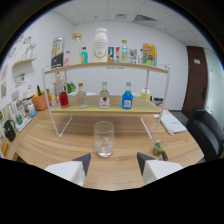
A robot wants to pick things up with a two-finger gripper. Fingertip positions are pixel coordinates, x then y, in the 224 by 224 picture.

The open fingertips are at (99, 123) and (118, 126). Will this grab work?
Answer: No

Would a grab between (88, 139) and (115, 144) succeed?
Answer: No

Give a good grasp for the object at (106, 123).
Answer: [[91, 134], [116, 134]]

